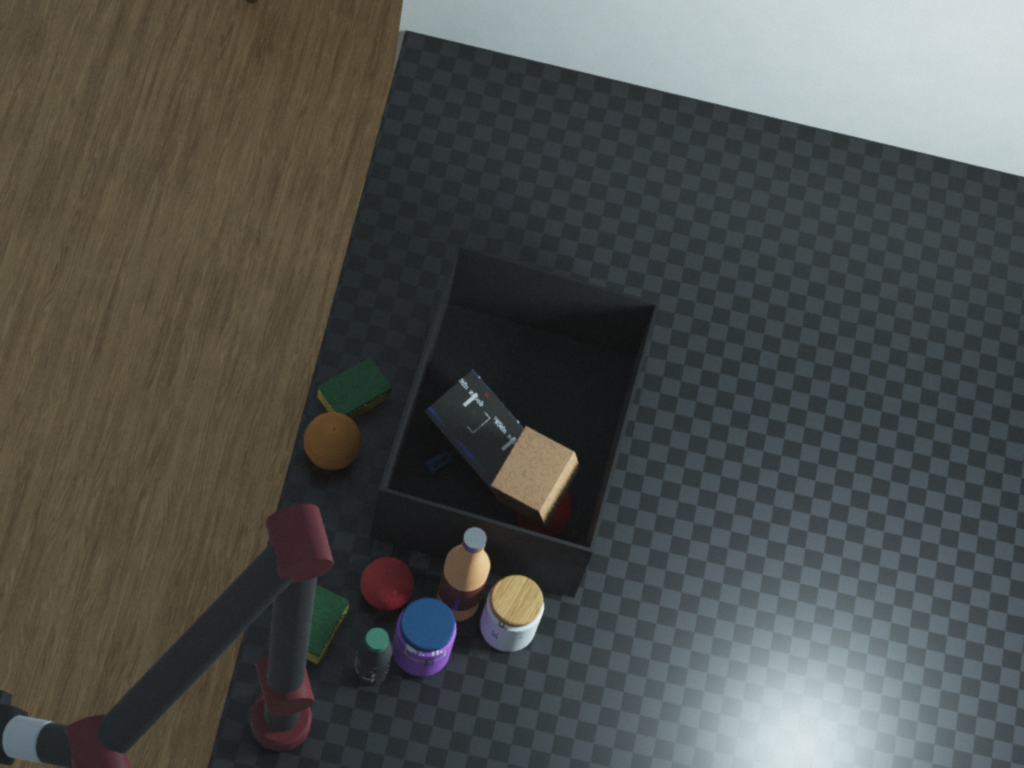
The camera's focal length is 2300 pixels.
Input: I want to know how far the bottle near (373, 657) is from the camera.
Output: 10 ft
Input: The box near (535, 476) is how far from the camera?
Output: 10 ft
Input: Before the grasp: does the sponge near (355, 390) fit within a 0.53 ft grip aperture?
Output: yes
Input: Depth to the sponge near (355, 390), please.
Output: 11 ft
